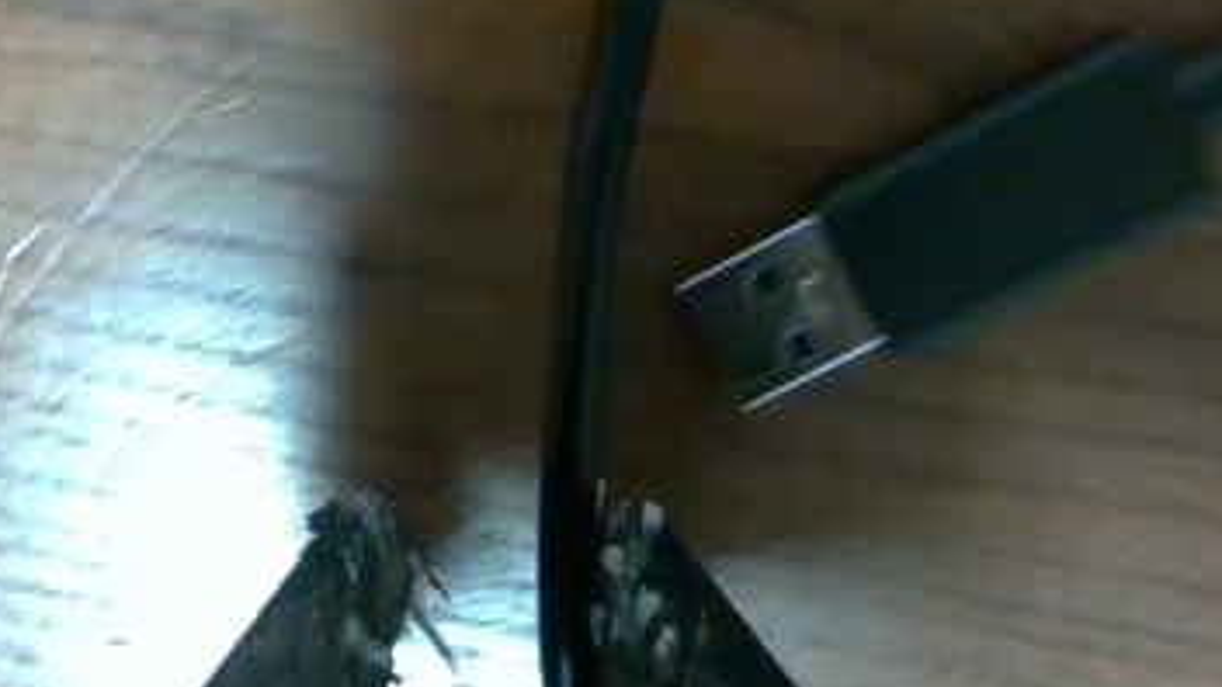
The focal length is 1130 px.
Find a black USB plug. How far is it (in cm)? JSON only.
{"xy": [1060, 168], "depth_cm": 9.2}
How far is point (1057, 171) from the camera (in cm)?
9.2
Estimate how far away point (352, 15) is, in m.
0.097
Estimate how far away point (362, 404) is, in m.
0.104
